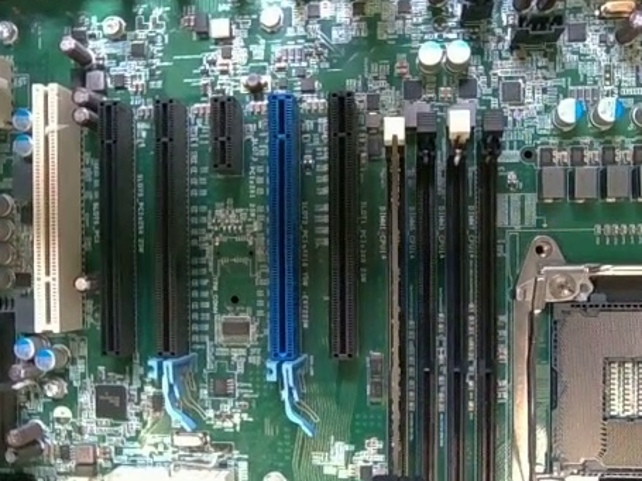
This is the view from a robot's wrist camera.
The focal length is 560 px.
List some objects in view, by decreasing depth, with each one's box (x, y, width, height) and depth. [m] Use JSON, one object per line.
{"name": "cylindrical capacitor", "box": [6, 420, 39, 29], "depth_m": 0.202}
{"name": "black PCIe slot", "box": [152, 99, 38, 258], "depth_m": 0.193}
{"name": "black PCIe slot", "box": [99, 100, 38, 258], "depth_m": 0.192}
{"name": "cylindrical capacitor", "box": [59, 35, 36, 31], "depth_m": 0.191}
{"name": "white PCI slot", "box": [32, 83, 50, 250], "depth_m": 0.189}
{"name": "black PCIe slot", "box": [327, 92, 33, 268], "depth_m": 0.187}
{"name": "cylindrical capacitor", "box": [418, 41, 26, 32], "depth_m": 0.184}
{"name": "cylindrical capacitor", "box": [446, 39, 25, 34], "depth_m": 0.183}
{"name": "cylindrical capacitor", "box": [552, 99, 34, 32], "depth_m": 0.180}

